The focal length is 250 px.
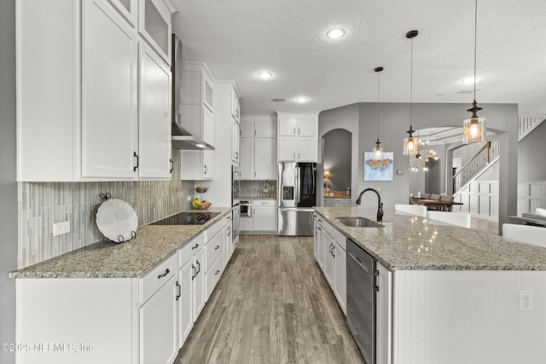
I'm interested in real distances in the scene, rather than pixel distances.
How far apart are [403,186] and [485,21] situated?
333 cm

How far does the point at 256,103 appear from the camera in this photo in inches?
207

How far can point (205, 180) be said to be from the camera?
387 cm

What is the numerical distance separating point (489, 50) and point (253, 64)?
2.94 m

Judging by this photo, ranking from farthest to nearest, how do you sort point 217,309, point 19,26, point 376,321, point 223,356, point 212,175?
point 212,175, point 217,309, point 223,356, point 376,321, point 19,26

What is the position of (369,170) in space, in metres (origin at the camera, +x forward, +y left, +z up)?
(5.31, -2.03, 0.23)

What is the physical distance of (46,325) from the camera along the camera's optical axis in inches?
46.3

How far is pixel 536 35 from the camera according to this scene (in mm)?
2789

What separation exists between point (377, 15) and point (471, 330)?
260 cm

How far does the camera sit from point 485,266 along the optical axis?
131 cm

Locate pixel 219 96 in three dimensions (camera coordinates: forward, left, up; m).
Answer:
(4.10, 0.86, 1.38)

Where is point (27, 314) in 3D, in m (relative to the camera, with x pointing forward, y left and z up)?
(1.17, 1.14, -0.62)

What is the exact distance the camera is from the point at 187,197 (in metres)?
3.70

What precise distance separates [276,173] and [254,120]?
1360mm

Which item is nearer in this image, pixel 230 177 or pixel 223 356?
pixel 223 356

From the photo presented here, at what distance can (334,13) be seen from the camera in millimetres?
2387

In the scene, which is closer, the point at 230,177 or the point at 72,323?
the point at 72,323

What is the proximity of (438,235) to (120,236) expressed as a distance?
2.35 meters

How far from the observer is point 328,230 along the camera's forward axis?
295cm

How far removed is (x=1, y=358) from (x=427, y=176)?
12.9m

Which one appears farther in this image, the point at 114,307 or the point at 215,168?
the point at 215,168

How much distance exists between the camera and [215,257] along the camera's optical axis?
2.82 metres

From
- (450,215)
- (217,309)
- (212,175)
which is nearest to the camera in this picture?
(217,309)
